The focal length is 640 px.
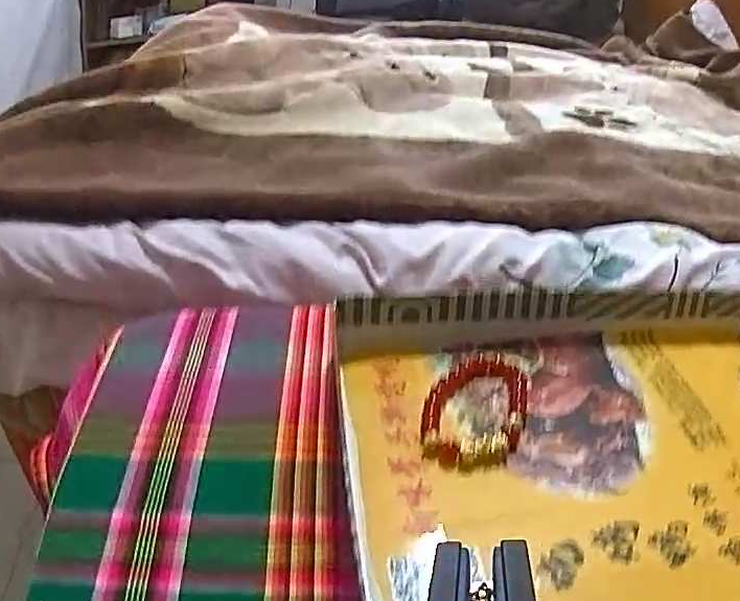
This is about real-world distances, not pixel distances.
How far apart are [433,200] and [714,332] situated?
342 mm

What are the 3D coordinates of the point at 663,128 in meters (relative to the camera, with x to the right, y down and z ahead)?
(0.535, -0.342, 1.094)

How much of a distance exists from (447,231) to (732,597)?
45.0 cm

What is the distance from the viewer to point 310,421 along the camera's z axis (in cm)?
33.0

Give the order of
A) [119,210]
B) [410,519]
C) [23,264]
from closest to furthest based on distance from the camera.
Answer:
1. [410,519]
2. [23,264]
3. [119,210]

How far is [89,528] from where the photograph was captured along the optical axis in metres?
0.27

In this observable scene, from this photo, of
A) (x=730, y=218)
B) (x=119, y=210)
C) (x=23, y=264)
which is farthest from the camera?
(x=730, y=218)

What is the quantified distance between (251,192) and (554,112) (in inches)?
25.92

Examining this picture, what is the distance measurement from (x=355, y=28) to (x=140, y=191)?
1.32m

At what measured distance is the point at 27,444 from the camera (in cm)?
65.6

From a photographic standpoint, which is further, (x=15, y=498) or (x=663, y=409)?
(x=15, y=498)

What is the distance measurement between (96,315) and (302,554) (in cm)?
41.4

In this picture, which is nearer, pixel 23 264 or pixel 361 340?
pixel 361 340

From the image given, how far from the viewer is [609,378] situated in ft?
1.17

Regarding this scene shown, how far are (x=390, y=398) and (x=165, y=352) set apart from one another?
143mm

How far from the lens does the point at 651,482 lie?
28.4 centimetres

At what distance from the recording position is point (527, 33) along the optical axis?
5.994ft

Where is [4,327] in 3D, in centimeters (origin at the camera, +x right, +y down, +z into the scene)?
(-37.4, 1.4, 57.8)

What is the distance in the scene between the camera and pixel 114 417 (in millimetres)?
330

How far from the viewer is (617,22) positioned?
7.532 ft

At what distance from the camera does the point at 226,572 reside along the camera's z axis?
249 millimetres

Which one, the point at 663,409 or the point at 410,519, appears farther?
the point at 663,409

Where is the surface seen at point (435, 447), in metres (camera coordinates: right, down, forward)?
(0.031, 0.072, 0.306)
